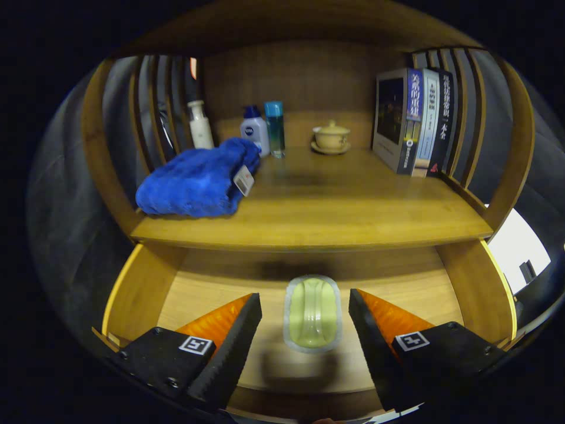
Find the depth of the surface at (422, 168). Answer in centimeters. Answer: I'd estimate 28.4 cm.
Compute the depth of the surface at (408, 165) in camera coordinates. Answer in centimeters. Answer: The camera is 29.0 cm from the surface at (408, 165).
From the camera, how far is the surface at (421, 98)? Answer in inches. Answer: Looks like 7.7 in.
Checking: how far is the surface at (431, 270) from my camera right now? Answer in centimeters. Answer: Close to 24.6 cm.
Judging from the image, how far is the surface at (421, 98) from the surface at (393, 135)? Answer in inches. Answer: 4.4 in or so.
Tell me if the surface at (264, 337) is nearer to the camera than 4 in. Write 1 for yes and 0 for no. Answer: 0
